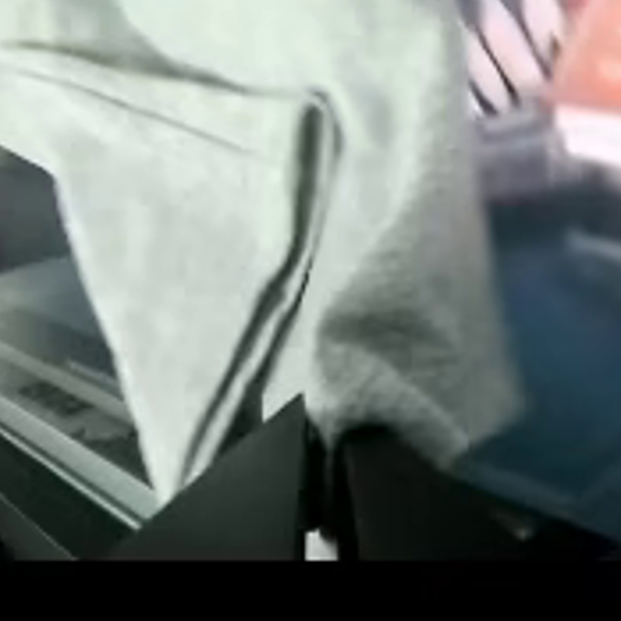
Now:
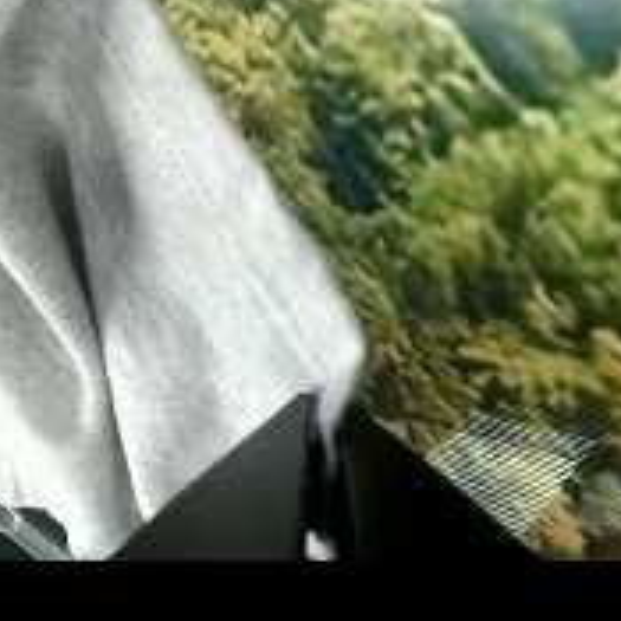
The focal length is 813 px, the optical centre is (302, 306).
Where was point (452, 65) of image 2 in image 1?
out of view
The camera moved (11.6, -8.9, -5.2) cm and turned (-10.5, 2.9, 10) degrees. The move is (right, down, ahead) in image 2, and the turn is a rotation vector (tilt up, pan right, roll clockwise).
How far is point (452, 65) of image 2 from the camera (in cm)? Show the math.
In image 1: out of view, so can't triangulate
Estimated depth ≈ 8.8 cm
